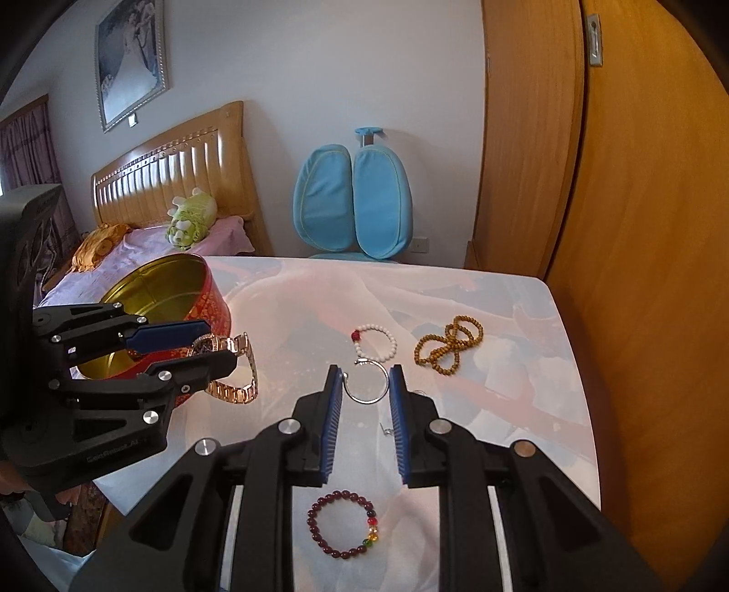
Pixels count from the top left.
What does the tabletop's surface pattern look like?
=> It has soft, blurry patches of pale pink, white and grey.
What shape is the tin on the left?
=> It is round, like an open cylinder.
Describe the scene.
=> A bedroom has a pale table holding several bracelets and an open metal tin, with gripper jaws reaching in from the edges. Behind it are a blue chair, a wooden bed and a framed picture on the wall. A tall wooden cabinet stands on the right.
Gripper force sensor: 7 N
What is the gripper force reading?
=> 7 N
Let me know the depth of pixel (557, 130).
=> I'd say 0.347m.
